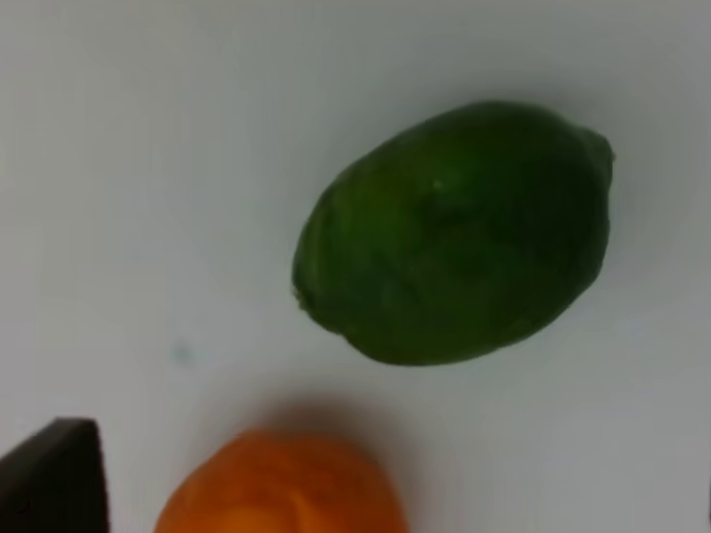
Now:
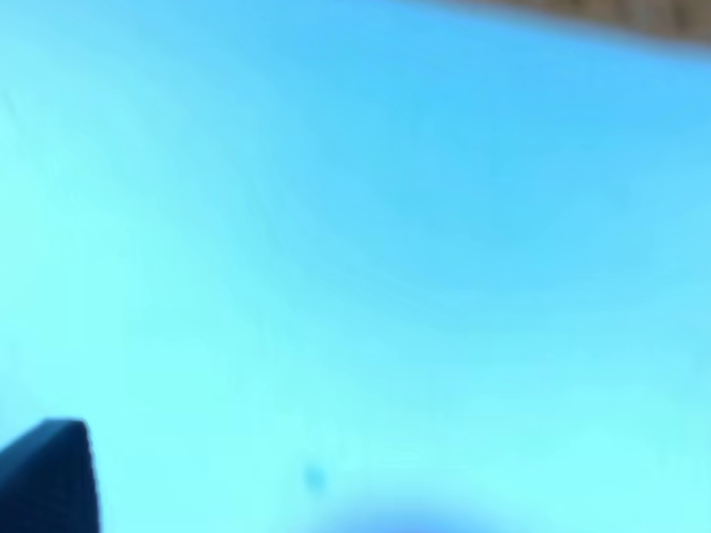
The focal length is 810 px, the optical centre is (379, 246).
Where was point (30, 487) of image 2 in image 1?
on the gripper
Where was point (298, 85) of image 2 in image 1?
out of view
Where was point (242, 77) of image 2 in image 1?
out of view
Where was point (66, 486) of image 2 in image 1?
on the gripper
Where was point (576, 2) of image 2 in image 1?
out of view
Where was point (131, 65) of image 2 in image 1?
out of view
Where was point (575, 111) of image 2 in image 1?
out of view
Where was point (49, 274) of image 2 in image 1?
out of view
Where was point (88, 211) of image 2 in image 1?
out of view
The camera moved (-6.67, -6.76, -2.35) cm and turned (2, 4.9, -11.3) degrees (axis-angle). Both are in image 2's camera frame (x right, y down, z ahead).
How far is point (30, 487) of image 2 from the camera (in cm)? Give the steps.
Same point in image 1: it moves with the camera, so can't triangulate
Estimated depth ~ 10.0 cm
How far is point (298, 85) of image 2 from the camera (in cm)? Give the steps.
Same point in image 1: out of view, so can't triangulate
Estimated depth ~ 26.8 cm
